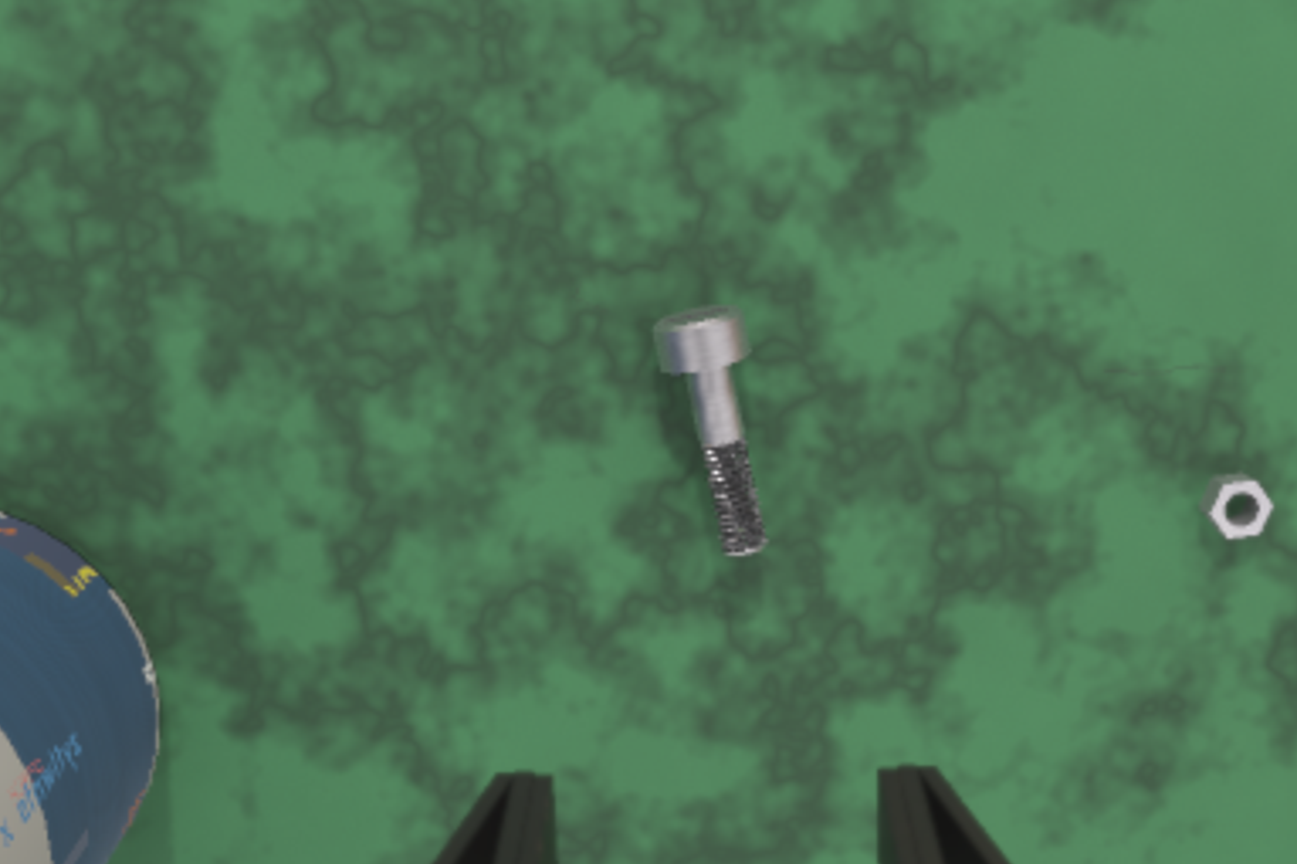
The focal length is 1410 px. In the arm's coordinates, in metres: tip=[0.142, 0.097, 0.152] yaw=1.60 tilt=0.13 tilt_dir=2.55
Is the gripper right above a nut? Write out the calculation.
Nut: pixel (1251, 509)
Going straight down, the gripper lands at: (654, 454)
Gap right in the image ≈ 0.104 m
Gap up in the image ≈ -0.014 m
Image right, in the arm's axes = (cos(yaw), sin(yaw)) = (cos(1.60), sin(1.60)) = (-0.029, 1.000)
Image up, in the arm's axes = (-sin(yaw), cos(yaw)) = (-1.000, -0.029)
Move = gap right × image right + gap up × image up = 0.104 × (-0.029, 1.000) + (-0.014) × (-1.000, -0.029) = (0.011, 0.104) m
Goal = tip + move = (0.142, 0.097) + (0.011, 0.104) = (0.153, 0.201) m
Distance to move = √(0.011² + 0.104²) = 0.105 m
Lined up (within 0.02 m)? 0.105 ≥ 0.02, so no
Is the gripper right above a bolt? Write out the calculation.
Bolt: pixel (716, 415)
Going straight down, the gripper lands at: (654, 454)
Gap right in the image ≈ 0.009 m
Gap up in the image ≈ 0.010 m
Image right, in the arm's axes = (cos(yaw), sin(yaw)) = (cos(1.60), sin(1.60)) = (-0.029, 1.000)
Image up, in the arm's axes = (-sin(yaw), cos(yaw)) = (-1.000, -0.029)
Move = gap right × image right + gap up × image up = 0.009 × (-0.029, 1.000) + 0.010 × (-1.000, -0.029) = (-0.010, 0.009) m
Goal = tip + move = (0.142, 0.097) + (-0.010, 0.009) = (0.132, 0.106) m
Distance to move = √((-0.010)² + 0.009²) = 0.013 m
Lined up (within 0.02 m)? 0.013 < 0.02, so yes
